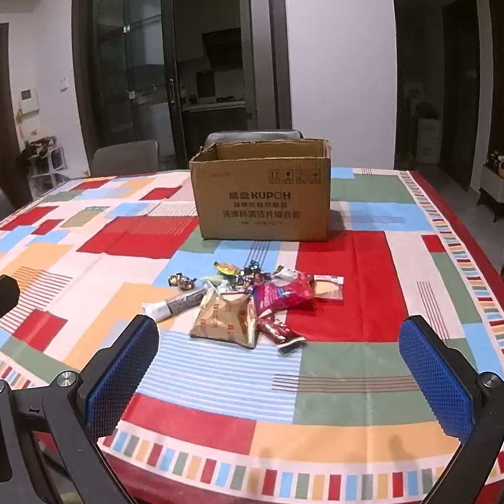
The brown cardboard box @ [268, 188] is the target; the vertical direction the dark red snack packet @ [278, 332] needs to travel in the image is up.
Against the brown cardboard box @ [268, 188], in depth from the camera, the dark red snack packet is closer.
